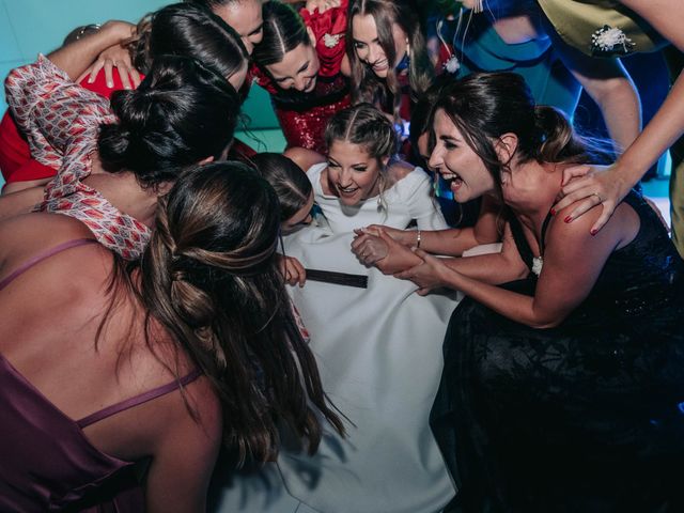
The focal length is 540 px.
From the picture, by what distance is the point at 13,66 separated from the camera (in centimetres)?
427

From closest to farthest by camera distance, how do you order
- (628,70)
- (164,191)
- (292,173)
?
(164,191)
(292,173)
(628,70)

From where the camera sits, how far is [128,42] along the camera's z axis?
6.45 ft

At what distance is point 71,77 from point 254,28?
715 millimetres

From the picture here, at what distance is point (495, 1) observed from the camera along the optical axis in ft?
7.05

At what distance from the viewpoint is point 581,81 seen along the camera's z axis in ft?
6.64

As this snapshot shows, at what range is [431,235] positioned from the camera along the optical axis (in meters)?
2.17

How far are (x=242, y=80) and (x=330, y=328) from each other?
915 millimetres

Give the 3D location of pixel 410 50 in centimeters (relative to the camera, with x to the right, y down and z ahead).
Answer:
(30, -91, 237)

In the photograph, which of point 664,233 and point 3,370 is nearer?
point 3,370

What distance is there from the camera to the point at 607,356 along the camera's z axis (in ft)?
4.96

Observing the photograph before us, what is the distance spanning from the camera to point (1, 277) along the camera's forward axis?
1.02m

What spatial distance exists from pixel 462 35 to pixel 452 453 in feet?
5.70

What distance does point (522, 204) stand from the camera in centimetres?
162

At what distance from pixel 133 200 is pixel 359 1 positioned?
1.48 metres

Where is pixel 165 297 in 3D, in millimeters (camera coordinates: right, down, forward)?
(-342, 80, 1039)

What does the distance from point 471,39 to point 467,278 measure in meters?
1.18

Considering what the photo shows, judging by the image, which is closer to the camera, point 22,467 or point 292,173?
point 22,467

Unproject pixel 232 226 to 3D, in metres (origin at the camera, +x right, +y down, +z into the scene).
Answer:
(-0.21, -0.06, 1.03)

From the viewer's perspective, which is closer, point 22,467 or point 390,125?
point 22,467

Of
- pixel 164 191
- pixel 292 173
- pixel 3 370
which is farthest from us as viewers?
pixel 292 173

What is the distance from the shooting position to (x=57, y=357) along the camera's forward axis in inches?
38.4

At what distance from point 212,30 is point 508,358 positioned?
4.54 feet
